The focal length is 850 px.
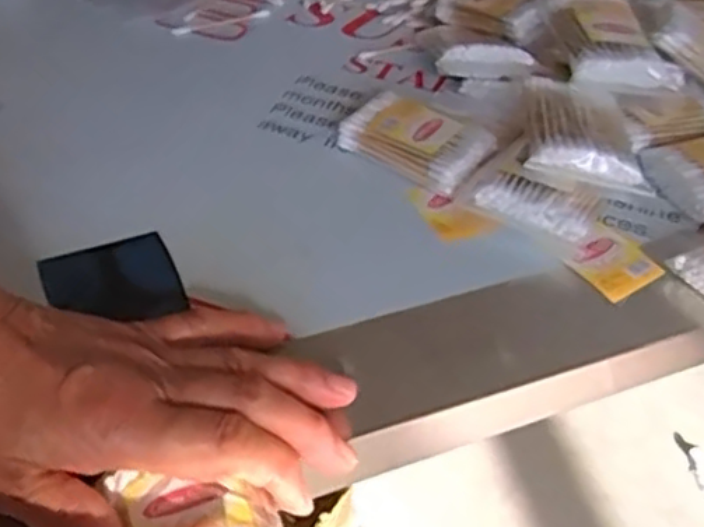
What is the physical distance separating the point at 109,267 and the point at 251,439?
0.138 meters

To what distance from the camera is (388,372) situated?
0.366m

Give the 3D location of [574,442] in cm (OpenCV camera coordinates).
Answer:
(22.7, 18.2, 89.8)

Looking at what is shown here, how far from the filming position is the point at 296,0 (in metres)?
0.615

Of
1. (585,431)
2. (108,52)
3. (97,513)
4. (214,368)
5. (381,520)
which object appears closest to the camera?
(97,513)

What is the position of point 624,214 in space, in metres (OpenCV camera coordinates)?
(0.143, -0.026, 0.453)

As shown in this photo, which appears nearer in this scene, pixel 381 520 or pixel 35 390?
pixel 35 390

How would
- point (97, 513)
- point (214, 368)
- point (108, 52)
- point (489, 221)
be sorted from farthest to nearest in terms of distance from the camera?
point (108, 52)
point (489, 221)
point (214, 368)
point (97, 513)

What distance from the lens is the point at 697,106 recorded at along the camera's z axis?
1.652 ft

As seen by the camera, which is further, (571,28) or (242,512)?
(571,28)

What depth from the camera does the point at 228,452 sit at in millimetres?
297

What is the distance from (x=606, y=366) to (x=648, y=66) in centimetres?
19.5

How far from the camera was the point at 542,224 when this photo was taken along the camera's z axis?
427 millimetres

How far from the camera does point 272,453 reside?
0.307 meters

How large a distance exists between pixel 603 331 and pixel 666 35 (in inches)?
7.83

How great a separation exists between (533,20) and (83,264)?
30.8 cm

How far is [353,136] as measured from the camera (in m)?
0.474

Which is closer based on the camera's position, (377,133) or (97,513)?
(97,513)

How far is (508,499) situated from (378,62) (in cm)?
47.9

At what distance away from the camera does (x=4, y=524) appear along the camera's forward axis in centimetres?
31.8

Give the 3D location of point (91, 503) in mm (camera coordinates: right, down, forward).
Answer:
(-88, 80, 288)

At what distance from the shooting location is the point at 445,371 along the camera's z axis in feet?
1.214

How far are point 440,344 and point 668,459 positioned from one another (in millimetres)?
612
